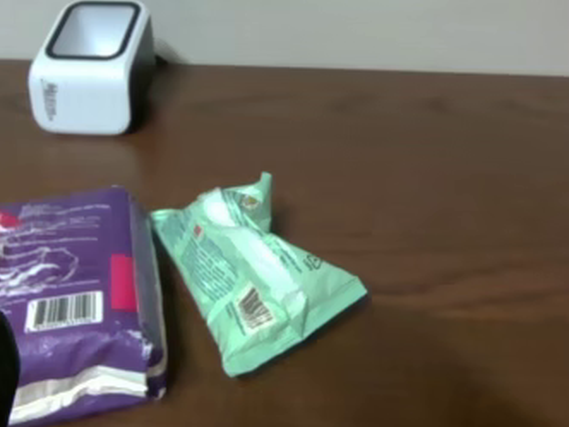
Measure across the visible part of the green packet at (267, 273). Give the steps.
True span: about 9.6 cm
Edges: (225, 189), (301, 341)
Apparent span = sqrt((301 - 225)^2 + (341 - 189)^2) = 170 px
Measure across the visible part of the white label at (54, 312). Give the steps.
True span: about 3.2 cm
Edges: (27, 316), (102, 306)
Apparent span = sqrt((102 - 27)^2 + (316 - 306)^2) = 76 px
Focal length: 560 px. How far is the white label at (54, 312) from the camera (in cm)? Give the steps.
Distance from the camera = focal length * true span / apparent span = 560 * 3.2 / 76 = 23.6 cm
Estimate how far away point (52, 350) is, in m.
0.23
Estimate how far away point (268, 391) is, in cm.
27.1
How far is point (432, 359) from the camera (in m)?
0.29
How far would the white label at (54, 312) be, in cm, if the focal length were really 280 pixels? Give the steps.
Distance from the camera = focal length * true span / apparent span = 280 * 3.2 / 76 = 11.8 cm
